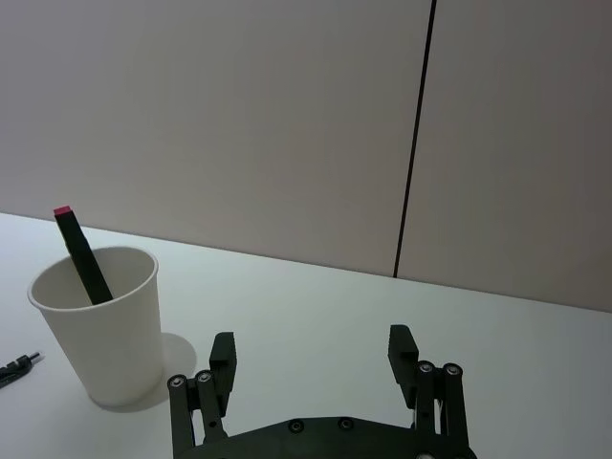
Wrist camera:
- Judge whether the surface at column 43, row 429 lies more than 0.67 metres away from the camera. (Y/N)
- N
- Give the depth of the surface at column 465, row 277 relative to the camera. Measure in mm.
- 455 millimetres
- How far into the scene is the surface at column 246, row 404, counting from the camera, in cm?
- 31.6 centimetres
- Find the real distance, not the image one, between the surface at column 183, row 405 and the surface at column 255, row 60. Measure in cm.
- 36.7 centimetres
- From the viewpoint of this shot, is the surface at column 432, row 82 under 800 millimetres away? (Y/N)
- Y
